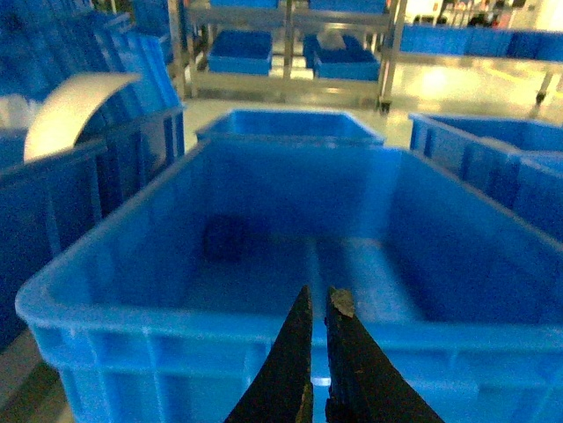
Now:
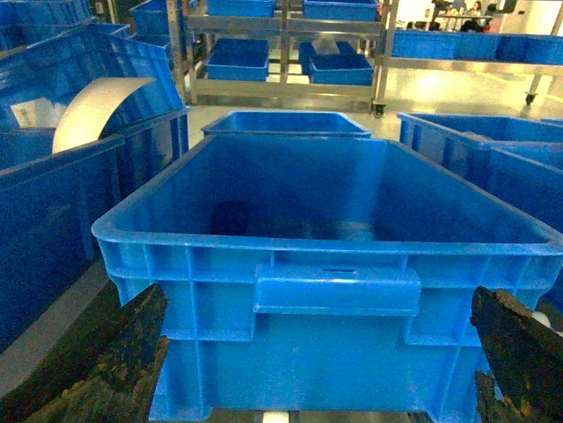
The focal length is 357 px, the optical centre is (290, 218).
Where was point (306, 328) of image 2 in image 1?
out of view
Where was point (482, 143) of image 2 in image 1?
[509, 154]
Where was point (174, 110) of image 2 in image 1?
[168, 108]
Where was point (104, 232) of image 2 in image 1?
[33, 306]
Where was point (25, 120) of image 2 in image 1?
out of view
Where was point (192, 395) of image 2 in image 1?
out of view
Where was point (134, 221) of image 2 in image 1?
[87, 274]
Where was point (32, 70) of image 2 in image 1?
[3, 63]
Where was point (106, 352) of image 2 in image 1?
on the gripper
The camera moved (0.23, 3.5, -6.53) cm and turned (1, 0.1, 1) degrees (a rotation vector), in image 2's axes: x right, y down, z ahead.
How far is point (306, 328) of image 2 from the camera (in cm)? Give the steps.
Match in image 1: out of view, so can't triangulate
Depth by eye ~ 24.7 cm
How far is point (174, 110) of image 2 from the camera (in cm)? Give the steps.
Match in image 1: (168, 108)
Lens distortion: small
Corrected for the turn = (168, 108) rotated by (-1, -0.1, -1) degrees = (166, 117)
Disparity in x = 166 - 174 = -8 px, too small to triangulate
Depth by eye ~ 89.8 cm
